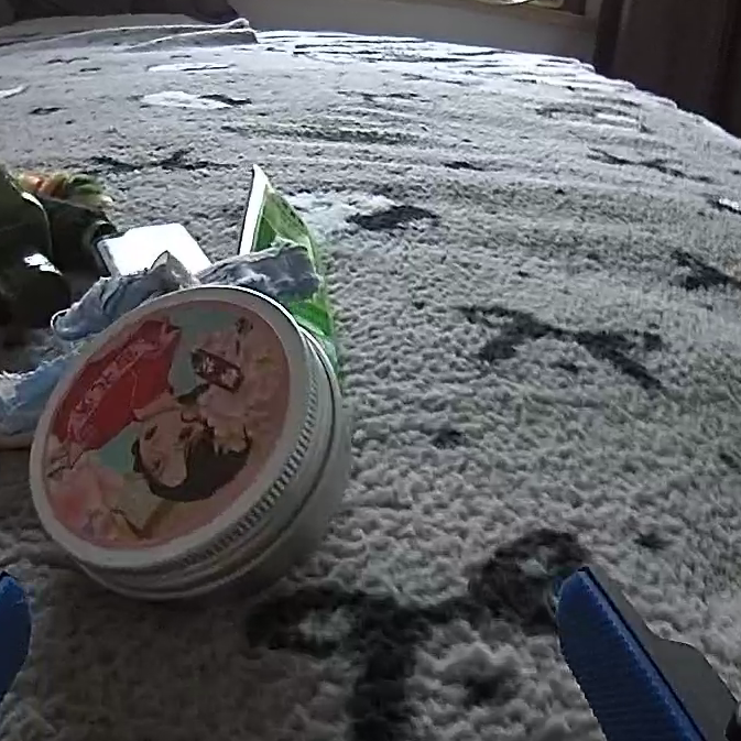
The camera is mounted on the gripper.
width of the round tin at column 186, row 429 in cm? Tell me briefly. About 6.5 cm, judging by the image.
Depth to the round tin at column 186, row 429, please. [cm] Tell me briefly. Estimated at 13.2 cm.
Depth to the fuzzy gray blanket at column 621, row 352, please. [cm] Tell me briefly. About 23.3 cm from the camera.
